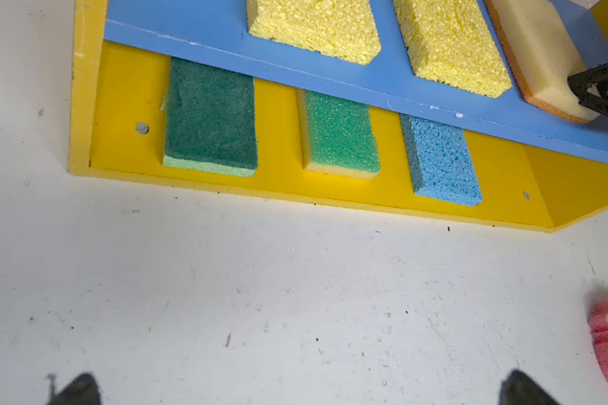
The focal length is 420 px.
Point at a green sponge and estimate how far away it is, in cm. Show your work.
Location: (211, 97)
Opposite edges: (166, 111), (254, 123)
Apparent size = sqrt((254 - 166)^2 + (123 - 111)^2) = 89 px
Physical size: about 6.8 cm
Depth = focal length * physical size / apparent size = 420 * 6.8 / 89 = 32.1 cm
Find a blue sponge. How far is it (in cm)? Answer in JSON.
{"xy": [440, 167], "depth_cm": 42.3}
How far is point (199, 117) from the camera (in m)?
0.321
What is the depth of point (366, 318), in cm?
33.9
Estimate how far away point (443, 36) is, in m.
0.278
